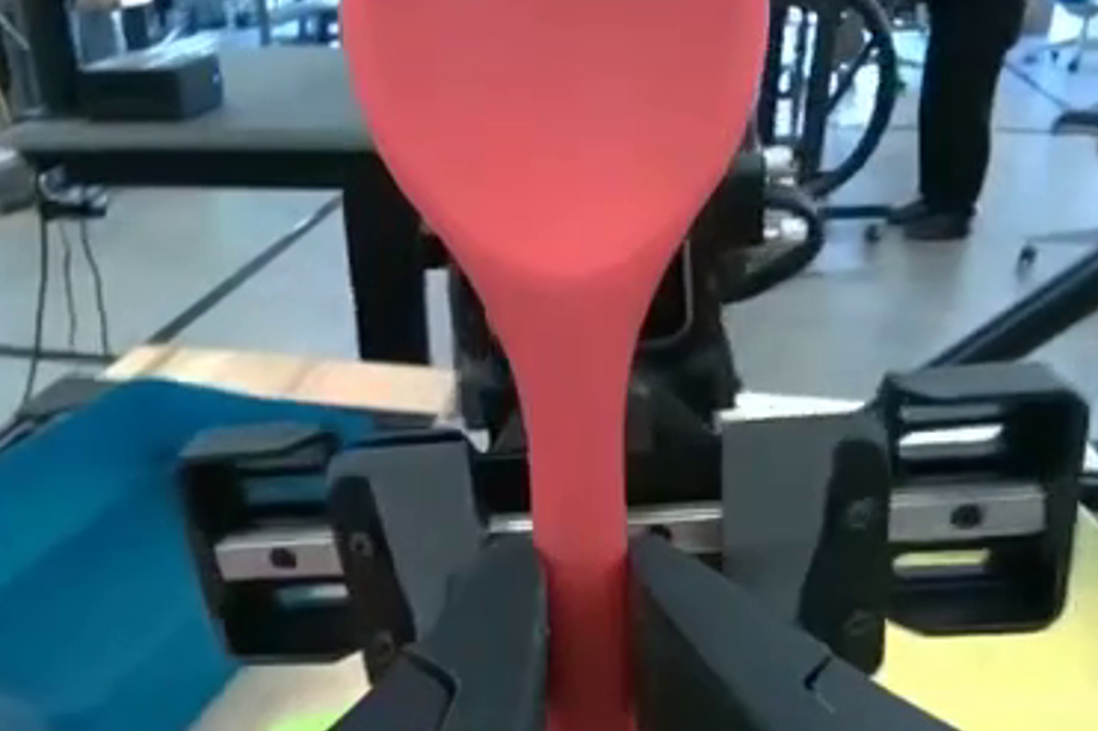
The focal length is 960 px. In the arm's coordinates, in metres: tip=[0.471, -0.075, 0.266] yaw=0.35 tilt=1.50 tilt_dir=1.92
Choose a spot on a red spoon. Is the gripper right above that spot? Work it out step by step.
Red spoon: at (554, 187)
Where the gripper would land: (582, 571)
Offset right in the image ≈ -0.005 m
Offset up in the image ≈ 0.005 m
Image right, in the arm's axes = (cos(yaw), sin(yaw)) = (cos(0.35), sin(0.35)) = (0.939, 0.343)
Image up, in the arm's axes = (-sin(yaw), cos(yaw)) = (-0.343, 0.939)
Move = offset right * image right + offset up * image up = -0.005 * (0.939, 0.343) + 0.005 * (-0.343, 0.939) = (-0.006, 0.003) m
Target = tip + move = (0.471, -0.075) + (-0.006, 0.003) = (0.465, -0.072) m
Distance to move = sqrt((-0.006)^2 + 0.003^2) = 0.007 m
Lined up (within 0.02 m)? 0.007 < 0.02, so yes
